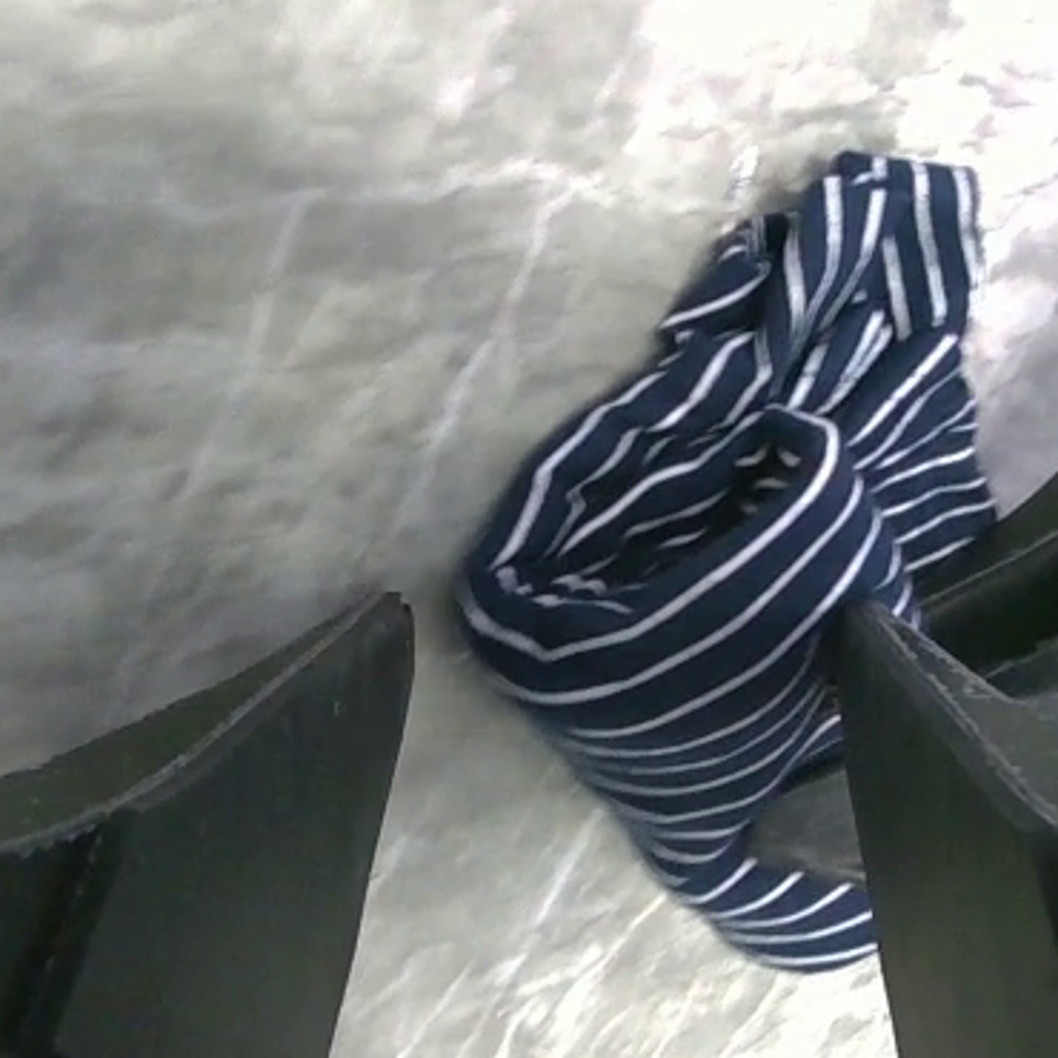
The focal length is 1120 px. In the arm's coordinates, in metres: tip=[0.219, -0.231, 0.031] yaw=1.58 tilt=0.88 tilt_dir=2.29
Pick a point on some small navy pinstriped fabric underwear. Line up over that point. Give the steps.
Small navy pinstriped fabric underwear: at (696, 707)
Where the gripper would land: (618, 620)
Error right in the image: about 0.006 m
Error up in the image: about -0.012 m
Image right, in the arm's axes = (cos(yaw), sin(yaw)) = (cos(1.58), sin(1.58)) = (-0.009, 1.000)
Image up, in the arm's axes = (-sin(yaw), cos(yaw)) = (-1.000, -0.009)
Move = error right * image right + error up * image up = 0.006 * (-0.009, 1.000) + (-0.012) * (-1.000, -0.009) = (0.012, 0.006) m
Goal = tip + move = (0.219, -0.231) + (0.012, 0.006) = (0.231, -0.225) m
Length of the move = sqrt(0.012^2 + 0.006^2) = 0.013 m
Lined up already (within 0.02 m)? 0.013 < 0.02, so yes
